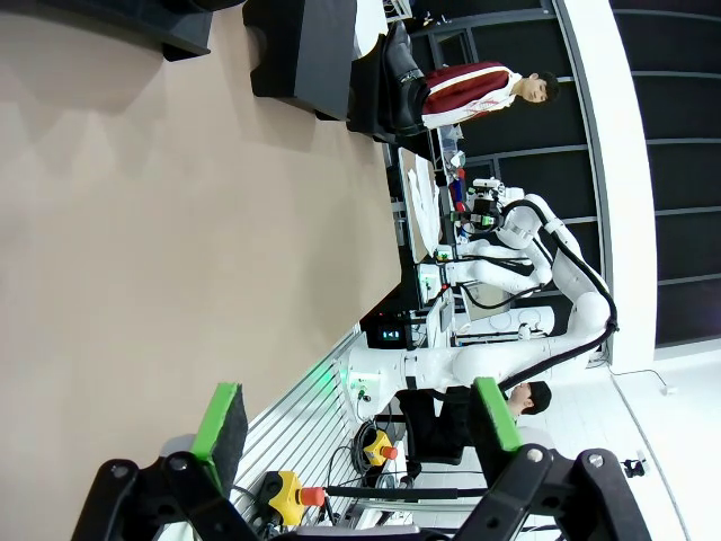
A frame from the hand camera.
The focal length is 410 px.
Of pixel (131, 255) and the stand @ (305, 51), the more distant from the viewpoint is the stand @ (305, 51).
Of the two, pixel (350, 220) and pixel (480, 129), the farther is pixel (480, 129).
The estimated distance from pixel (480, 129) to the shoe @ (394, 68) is 438.8 centimeters.
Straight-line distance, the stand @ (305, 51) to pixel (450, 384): 82.6 centimeters.
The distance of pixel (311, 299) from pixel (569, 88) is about 504.2 centimeters.
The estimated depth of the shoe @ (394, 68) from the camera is 91.3 centimeters.
